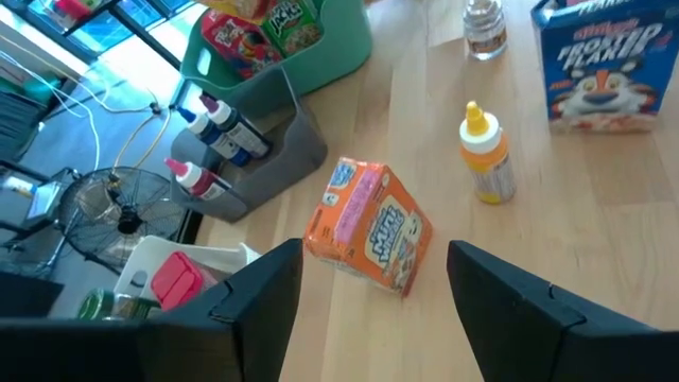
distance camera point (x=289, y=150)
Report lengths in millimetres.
398
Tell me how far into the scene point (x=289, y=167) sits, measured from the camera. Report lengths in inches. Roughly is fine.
16
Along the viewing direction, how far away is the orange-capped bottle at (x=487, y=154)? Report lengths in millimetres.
250
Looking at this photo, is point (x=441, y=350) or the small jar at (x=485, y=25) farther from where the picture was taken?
small jar at (x=485, y=25)
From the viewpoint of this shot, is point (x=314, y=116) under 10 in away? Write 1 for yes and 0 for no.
0
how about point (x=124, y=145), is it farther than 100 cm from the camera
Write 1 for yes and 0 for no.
1
